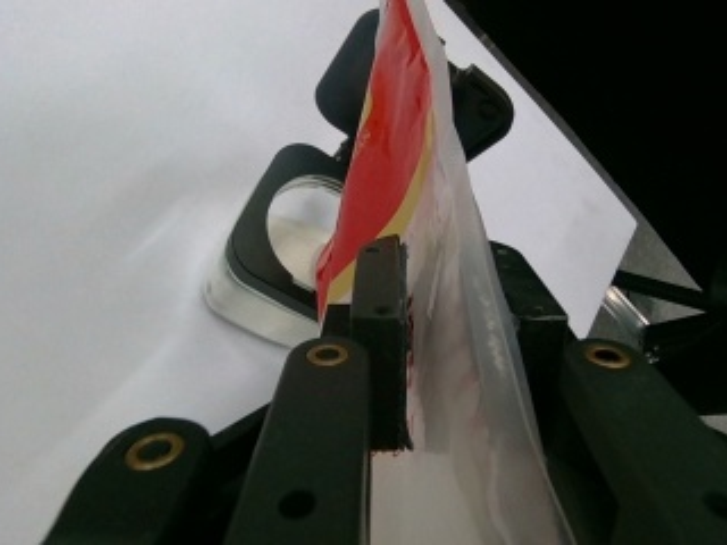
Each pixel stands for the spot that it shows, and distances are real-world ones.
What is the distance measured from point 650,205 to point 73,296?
1197 mm

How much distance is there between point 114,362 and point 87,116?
135 mm

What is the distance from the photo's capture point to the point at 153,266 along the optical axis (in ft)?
0.874

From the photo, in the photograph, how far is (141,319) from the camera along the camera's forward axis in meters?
0.257

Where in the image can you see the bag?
[398,148]

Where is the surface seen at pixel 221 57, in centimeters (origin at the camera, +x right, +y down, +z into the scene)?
(-9.2, -13.9, 32.1)

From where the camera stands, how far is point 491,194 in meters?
0.394

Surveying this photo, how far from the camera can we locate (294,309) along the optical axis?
0.220 metres

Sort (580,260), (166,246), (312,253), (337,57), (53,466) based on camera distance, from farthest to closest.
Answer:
(580,260) → (312,253) → (166,246) → (53,466) → (337,57)

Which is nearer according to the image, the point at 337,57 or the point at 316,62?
the point at 337,57

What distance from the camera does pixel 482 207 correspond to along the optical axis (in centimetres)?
38.5

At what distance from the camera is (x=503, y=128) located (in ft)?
0.637

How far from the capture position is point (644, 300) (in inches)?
55.88

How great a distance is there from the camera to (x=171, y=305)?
0.265 metres

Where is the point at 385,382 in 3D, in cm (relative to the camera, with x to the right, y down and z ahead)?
(0.4, 1.9, 8.3)

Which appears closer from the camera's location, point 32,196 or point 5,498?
point 5,498

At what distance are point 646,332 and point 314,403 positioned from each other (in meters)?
1.544
